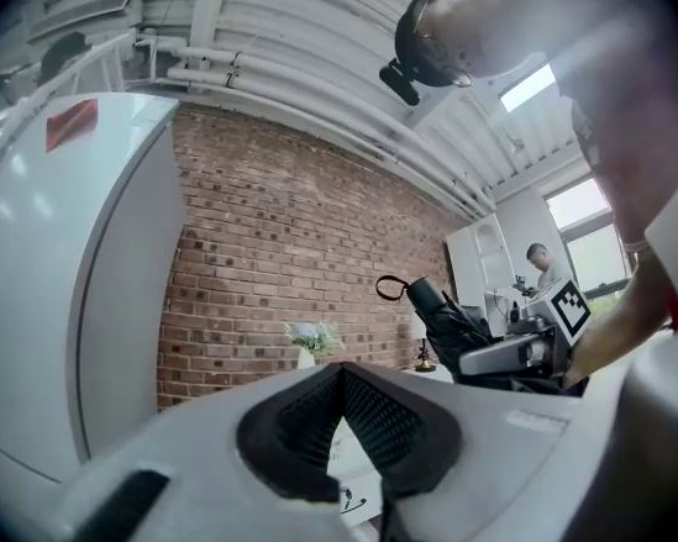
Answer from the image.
Of the umbrella located at (446, 325) and pixel (350, 168), the lower depth value goes to the umbrella located at (446, 325).
Of pixel (203, 388) and pixel (463, 222), the lower depth value goes to pixel (203, 388).
Of pixel (262, 319) and pixel (484, 250), the lower depth value goes to pixel (262, 319).
Of pixel (356, 259) and pixel (178, 303), the lower depth value goes to pixel (178, 303).
Pixel (178, 303) and the umbrella located at (446, 325) are 91.9 cm apart.
The 3D distance between pixel (463, 222) and pixel (350, 168) comes to 191.6 cm.
